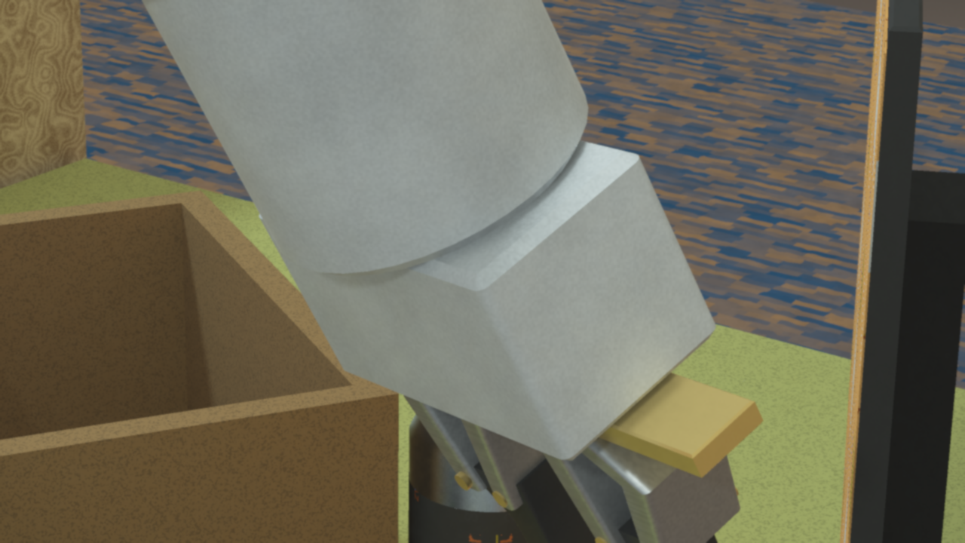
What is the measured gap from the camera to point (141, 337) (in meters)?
1.20

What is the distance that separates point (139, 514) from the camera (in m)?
0.95

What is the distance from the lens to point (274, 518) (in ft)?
3.20

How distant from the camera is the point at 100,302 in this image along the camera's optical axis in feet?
3.89

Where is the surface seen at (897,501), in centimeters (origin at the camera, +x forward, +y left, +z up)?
(88.5, -14.7, -8.1)

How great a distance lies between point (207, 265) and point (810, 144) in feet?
11.98

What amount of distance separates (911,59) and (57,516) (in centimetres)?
45.7

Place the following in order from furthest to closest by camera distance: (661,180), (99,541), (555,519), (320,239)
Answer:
1. (661,180)
2. (99,541)
3. (555,519)
4. (320,239)

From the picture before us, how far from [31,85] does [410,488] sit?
0.81 m

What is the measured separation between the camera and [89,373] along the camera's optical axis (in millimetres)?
1195

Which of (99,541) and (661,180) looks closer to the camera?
(99,541)

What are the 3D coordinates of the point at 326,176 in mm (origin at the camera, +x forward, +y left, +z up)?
(479, 30, 18)

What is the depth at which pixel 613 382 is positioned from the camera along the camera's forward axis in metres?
0.50

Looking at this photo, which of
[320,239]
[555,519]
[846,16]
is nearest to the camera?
[320,239]

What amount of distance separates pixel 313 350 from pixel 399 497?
266 mm

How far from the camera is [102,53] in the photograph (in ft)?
17.15

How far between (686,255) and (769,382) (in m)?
2.74

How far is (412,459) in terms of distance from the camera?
1005 mm

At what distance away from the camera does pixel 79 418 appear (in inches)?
47.26

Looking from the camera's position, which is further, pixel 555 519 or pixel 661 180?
pixel 661 180

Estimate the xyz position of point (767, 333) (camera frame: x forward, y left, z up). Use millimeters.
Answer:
(3837, -438, -96)

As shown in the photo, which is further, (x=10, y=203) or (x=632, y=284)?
(x=10, y=203)

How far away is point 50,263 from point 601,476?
676 mm
